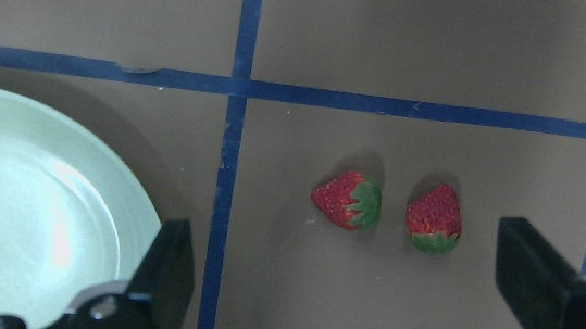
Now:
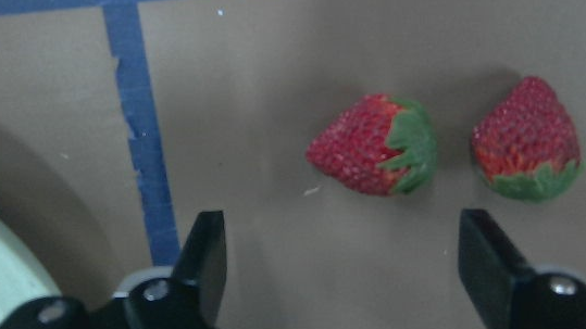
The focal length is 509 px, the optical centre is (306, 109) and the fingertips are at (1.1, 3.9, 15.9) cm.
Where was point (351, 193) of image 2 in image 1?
[325, 222]
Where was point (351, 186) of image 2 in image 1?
[329, 216]
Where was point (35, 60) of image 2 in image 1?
[185, 115]
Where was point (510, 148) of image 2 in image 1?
[424, 219]
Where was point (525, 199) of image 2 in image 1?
[427, 250]
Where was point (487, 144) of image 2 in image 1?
[413, 215]
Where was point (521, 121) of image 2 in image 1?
[432, 206]
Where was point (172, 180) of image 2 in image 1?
[234, 197]
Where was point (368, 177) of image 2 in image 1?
[337, 211]
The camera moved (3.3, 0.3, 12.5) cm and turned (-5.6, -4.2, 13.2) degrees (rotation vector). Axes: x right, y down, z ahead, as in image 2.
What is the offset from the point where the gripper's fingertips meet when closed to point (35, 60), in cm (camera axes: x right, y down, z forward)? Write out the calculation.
Match in image 1: (185, 115)
Lens distortion: small
With the camera's turn undone = (185, 115) rotated by (5.6, 4.2, -13.2) degrees = (222, 89)
Disparity in x = 222 - 35 = 187 px
Pixels from centre = 222 - 306 = -84 px
Depth = (focal length * move right - pixels from centre * move ahead) / disparity = (509 * 3.3 - (-84) * 12.5) / 187 = (1679.7 - (-1050)) / 187 = 2729.7 / 187 = 14.6 cm
Right of the camera = (x - centre x) * depth / focal length = (35 - 306) * 14.6 / 509 = -7.8 cm
Down from the camera = (y - centre y) * depth / focal length = (60 - 109) * 14.6 / 509 = -1.4 cm
From the fingertips = (right, down, depth) - fingertips = (-7.8, -1.4, 14.6) - (1.1, 3.9, 15.9) = (-8.9, -5.3, -1.3) cm
Would the fingertips close on that exact spot? no
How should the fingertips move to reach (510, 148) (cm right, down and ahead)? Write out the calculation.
Match in image 1: (424, 219)
Lens distortion: small
With the camera's turn undone = (424, 219) rotated by (5.6, 4.2, -13.2) degrees = (479, 136)
Disparity in x = 479 - 510 = -31 px
Pixels from centre = 479 - 306 = 173 px
Depth = (focal length * move right - pixels from centre * move ahead) / disparity = (509 * 3.3 - 173 * 12.5) / (-31) = (1679.7 - 2162.5) / (-31) = -482.8 / (-31) = 15.6 cm
Right of the camera = (x - centre x) * depth / focal length = (510 - 306) * 15.6 / 509 = 6.3 cm
Down from the camera = (y - centre y) * depth / focal length = (148 - 109) * 15.6 / 509 = 1.2 cm
From the fingertips = (right, down, depth) - fingertips = (6.3, 1.2, 15.6) - (1.1, 3.9, 15.9) = (5.2, -2.7, -0.3) cm
Would the fingertips close on that exact spot? no
